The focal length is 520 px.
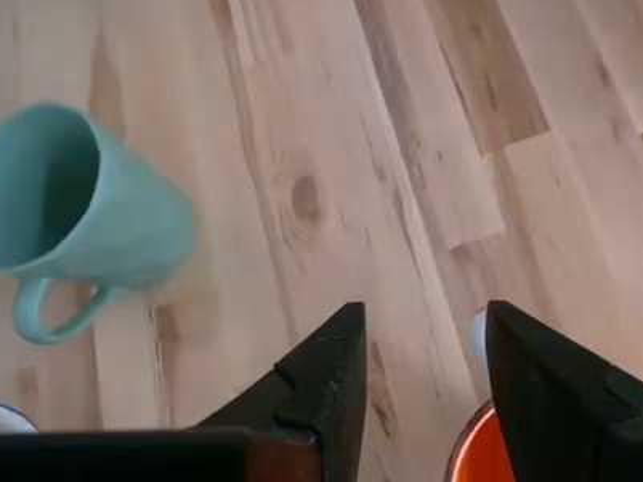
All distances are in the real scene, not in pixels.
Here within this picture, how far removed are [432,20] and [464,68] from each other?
4.3 cm

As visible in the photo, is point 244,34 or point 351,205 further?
point 244,34

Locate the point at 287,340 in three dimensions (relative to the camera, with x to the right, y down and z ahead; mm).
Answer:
(-19, 58, 309)

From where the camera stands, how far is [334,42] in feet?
1.158

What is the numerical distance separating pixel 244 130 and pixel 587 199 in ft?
0.724

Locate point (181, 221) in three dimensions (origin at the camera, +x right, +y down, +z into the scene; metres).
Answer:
(-0.084, -0.012, 0.331)

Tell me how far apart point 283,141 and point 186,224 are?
0.265 feet

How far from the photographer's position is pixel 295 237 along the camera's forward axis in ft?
1.063

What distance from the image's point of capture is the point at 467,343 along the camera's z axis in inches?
10.87

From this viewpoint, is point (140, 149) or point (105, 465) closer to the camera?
point (105, 465)

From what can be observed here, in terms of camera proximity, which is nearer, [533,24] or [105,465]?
[105,465]

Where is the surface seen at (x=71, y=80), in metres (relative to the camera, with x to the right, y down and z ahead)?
(-0.188, -0.122, 0.416)

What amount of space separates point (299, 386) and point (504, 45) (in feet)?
1.002

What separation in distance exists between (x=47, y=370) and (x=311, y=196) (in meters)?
0.204

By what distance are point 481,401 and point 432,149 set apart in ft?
0.485

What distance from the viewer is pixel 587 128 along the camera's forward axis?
28.4cm

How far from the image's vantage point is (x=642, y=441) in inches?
2.04

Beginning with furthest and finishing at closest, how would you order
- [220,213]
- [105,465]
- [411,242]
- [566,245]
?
[220,213], [411,242], [566,245], [105,465]

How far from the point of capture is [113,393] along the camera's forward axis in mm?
336

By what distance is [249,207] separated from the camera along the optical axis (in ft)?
1.114

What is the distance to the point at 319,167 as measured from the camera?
13.05 inches

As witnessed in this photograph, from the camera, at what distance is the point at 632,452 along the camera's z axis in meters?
0.053

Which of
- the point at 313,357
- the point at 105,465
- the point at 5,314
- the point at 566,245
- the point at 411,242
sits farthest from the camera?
the point at 5,314
